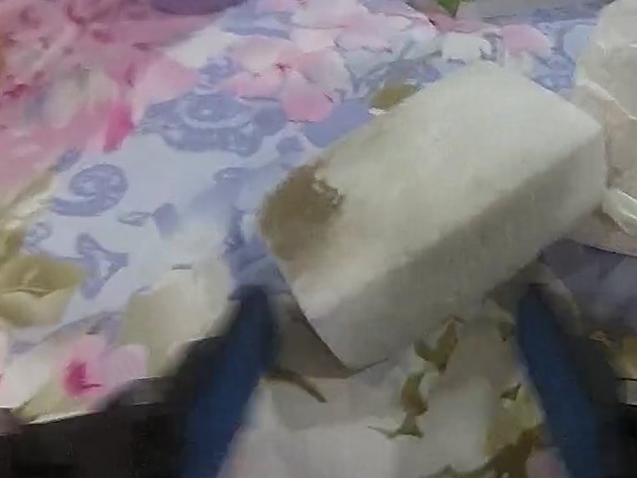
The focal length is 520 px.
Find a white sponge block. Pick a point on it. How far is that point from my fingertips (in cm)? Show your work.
Where the fingertips would meet: at (388, 298), depth ≈ 13.1 cm
White sponge block: at (416, 214), depth ≈ 10.8 cm
Forward = object depth − fingertip depth = 10.8 − 13.1 = -2.3 cm
Right of the fingertips ≈ 0.6 cm
Down from the fingertips ≈ -2.4 cm
Distance = √(forward² + right² + down²) = √((-2.3)² + 0.6² + (-2.4)²) = 3.4 cm
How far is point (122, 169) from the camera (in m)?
0.163
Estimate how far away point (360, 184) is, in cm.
11.8
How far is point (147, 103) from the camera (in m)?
0.184
